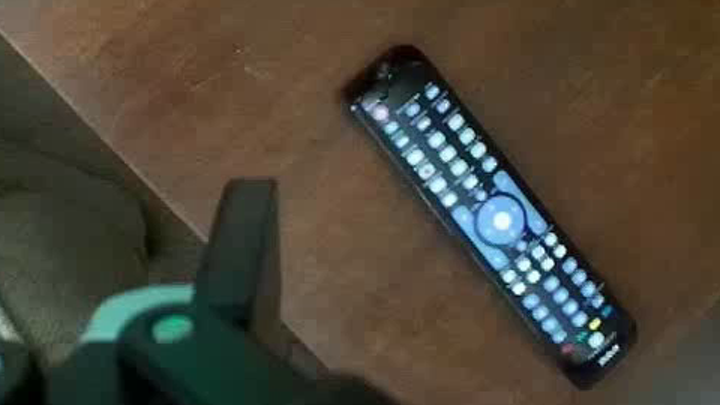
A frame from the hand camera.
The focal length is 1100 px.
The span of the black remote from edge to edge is 1.7 in.
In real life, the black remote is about 8.5 in long.
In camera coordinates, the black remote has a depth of 22.8 in.
